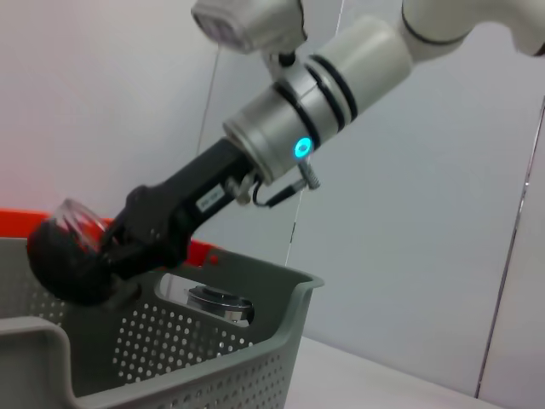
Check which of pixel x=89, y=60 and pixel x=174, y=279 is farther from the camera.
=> pixel x=174, y=279
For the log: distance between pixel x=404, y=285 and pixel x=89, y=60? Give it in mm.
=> 663 mm
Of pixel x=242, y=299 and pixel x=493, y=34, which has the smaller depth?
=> pixel x=242, y=299
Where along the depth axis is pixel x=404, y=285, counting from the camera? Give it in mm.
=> 937 mm
